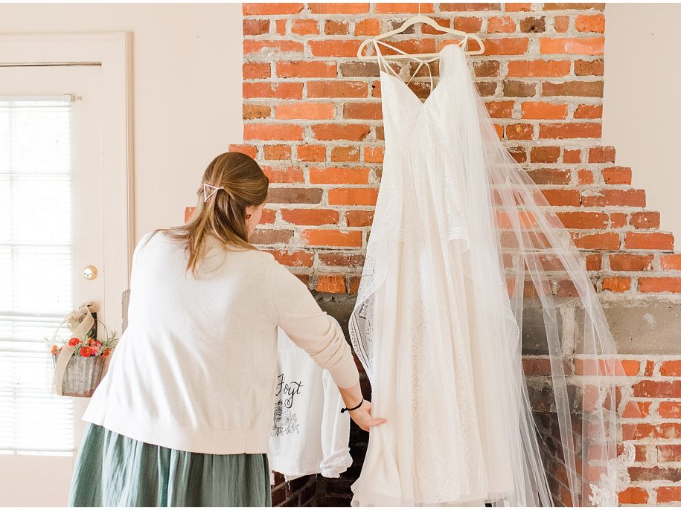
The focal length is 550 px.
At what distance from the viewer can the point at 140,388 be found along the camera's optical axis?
1221mm

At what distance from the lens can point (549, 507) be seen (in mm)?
1503

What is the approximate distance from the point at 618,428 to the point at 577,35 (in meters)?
1.22

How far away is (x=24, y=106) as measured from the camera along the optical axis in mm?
2396

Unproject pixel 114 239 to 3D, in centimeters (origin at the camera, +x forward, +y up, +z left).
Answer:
(239, 7, 99)

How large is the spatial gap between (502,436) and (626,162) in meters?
1.43

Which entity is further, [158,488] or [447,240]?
[447,240]

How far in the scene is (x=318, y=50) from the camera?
177 centimetres

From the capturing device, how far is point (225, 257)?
1.21m

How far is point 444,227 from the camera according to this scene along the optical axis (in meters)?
1.47

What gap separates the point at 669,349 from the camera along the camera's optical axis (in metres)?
1.69

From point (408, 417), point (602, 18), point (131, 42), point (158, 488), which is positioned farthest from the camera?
point (131, 42)

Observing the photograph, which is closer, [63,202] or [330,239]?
[330,239]

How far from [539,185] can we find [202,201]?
3.55 feet

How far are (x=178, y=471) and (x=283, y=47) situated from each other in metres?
1.29

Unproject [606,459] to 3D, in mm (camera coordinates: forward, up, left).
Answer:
(1567, -572, -745)

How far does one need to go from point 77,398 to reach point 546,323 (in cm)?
199

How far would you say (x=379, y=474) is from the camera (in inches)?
56.1

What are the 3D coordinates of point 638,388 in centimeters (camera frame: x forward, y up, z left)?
(171, -41, -91)

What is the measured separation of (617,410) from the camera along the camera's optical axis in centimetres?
166

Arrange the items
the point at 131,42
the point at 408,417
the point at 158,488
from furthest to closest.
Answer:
the point at 131,42 → the point at 408,417 → the point at 158,488

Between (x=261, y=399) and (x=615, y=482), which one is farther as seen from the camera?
(x=615, y=482)

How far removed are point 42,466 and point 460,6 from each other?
2.53 meters
